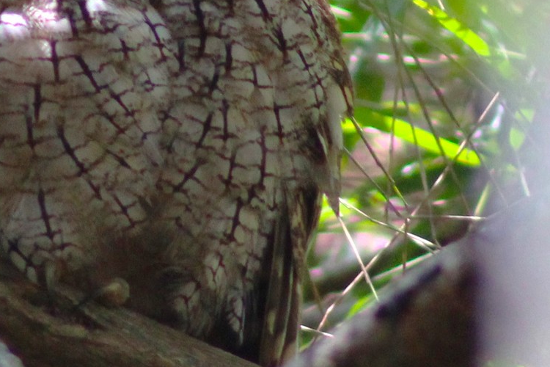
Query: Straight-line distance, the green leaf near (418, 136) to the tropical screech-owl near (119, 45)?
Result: Roughly 16.4 centimeters.
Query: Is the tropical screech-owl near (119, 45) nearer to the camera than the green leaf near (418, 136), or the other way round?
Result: the tropical screech-owl
